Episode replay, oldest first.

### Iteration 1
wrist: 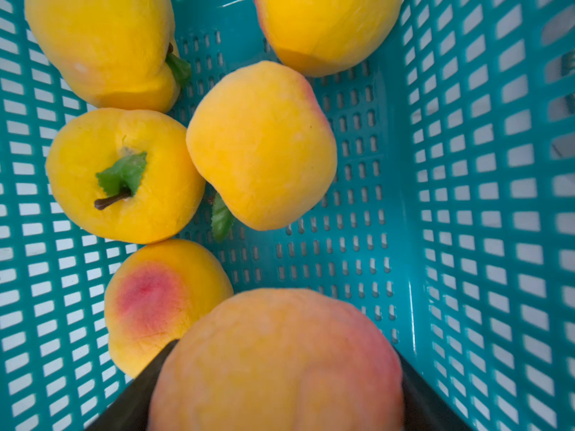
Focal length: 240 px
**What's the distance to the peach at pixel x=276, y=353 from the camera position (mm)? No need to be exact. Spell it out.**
sixty millimetres

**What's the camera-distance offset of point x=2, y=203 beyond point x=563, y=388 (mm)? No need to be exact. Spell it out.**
thirty-nine millimetres

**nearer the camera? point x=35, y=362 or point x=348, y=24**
point x=348, y=24

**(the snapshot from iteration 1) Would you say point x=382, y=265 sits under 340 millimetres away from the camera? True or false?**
true

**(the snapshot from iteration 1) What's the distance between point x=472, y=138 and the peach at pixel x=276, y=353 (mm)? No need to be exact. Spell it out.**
one hundred fourteen millimetres


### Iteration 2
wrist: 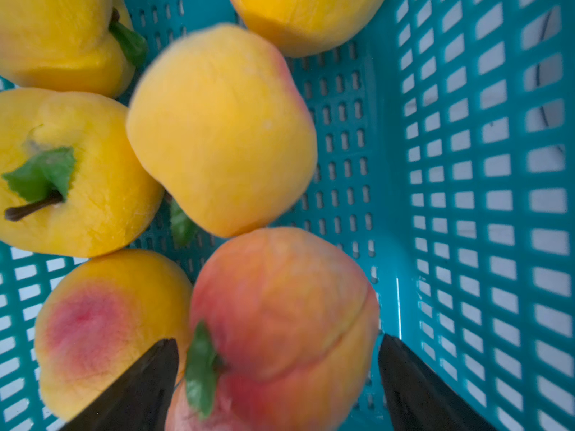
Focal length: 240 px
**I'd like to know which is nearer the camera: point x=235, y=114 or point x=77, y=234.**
point x=235, y=114

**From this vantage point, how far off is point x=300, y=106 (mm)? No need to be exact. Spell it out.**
ninety-six millimetres

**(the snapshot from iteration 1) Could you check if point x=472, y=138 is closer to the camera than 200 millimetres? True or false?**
true

